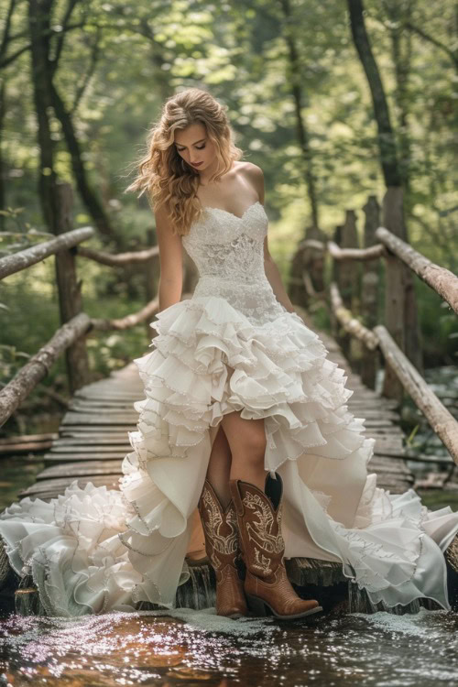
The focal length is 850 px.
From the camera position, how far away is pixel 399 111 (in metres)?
12.2

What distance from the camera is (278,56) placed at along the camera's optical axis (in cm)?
1234

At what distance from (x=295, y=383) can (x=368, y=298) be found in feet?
14.9

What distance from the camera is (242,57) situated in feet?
40.8

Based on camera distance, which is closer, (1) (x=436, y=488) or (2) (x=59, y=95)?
(1) (x=436, y=488)

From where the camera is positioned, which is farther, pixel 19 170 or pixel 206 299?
pixel 19 170

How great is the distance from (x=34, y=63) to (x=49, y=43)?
452 millimetres

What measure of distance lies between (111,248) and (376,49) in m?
4.86

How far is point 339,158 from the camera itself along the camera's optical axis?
380 inches

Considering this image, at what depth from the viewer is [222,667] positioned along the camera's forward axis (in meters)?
2.37

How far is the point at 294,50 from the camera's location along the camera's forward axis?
12266 mm

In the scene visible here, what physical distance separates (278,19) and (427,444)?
8.85 m

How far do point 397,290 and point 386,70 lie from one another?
7.81 m

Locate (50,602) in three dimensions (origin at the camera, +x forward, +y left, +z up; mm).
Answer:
(2922, 614, -891)

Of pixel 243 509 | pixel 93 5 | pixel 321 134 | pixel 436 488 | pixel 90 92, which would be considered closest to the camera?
pixel 243 509

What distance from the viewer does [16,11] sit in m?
10.6

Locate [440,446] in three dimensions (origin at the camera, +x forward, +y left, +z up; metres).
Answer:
(6.33, -1.58, -0.77)

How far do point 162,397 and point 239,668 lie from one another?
40.7 inches

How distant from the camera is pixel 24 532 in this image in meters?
3.27

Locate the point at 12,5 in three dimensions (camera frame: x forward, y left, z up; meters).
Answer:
(9.30, 2.37, 3.70)

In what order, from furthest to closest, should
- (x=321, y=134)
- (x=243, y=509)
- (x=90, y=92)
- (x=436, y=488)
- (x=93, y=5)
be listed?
(x=321, y=134)
(x=90, y=92)
(x=93, y=5)
(x=436, y=488)
(x=243, y=509)

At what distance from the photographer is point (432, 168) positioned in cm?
876

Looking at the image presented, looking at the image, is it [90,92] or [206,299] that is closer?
[206,299]
